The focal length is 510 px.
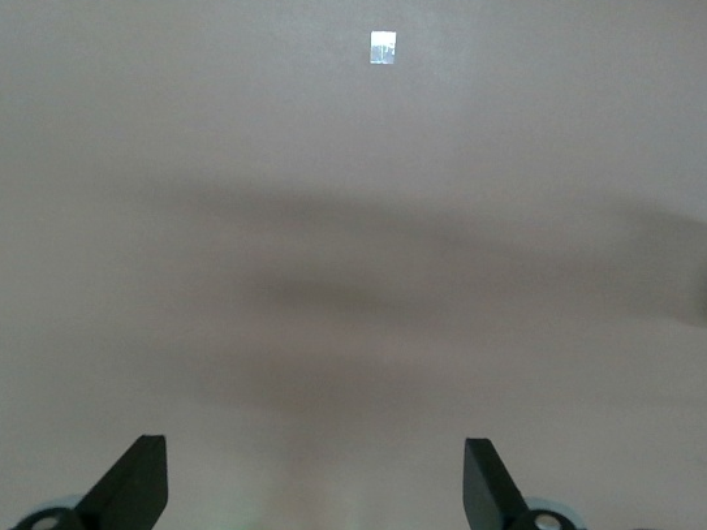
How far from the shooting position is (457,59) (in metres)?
0.508

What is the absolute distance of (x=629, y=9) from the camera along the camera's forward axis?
49.1 centimetres

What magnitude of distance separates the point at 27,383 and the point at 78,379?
67mm

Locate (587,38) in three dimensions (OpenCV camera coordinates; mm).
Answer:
(235, -227, 500)

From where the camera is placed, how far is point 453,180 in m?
0.548

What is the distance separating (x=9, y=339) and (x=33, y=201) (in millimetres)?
184

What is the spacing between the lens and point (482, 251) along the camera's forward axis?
57.3 centimetres

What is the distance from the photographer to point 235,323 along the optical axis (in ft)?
1.986

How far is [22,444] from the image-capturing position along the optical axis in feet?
2.185

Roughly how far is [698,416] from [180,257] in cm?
67.0

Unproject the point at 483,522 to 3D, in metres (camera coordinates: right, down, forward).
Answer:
(0.033, 0.065, 0.128)

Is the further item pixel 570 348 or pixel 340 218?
pixel 570 348

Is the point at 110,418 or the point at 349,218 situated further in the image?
the point at 110,418

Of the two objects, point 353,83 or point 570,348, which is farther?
point 570,348

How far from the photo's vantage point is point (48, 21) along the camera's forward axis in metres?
0.499

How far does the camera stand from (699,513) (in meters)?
0.689

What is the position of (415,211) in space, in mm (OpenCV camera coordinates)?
(69, -59, 559)

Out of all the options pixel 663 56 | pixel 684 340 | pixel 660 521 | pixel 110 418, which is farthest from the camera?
pixel 660 521

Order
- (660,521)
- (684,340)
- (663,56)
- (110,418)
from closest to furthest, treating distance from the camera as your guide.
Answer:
(663,56) < (684,340) < (110,418) < (660,521)

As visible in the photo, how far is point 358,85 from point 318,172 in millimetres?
100

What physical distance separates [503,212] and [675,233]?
197 mm

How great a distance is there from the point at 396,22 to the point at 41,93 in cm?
37.8

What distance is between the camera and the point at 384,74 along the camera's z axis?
0.513 meters
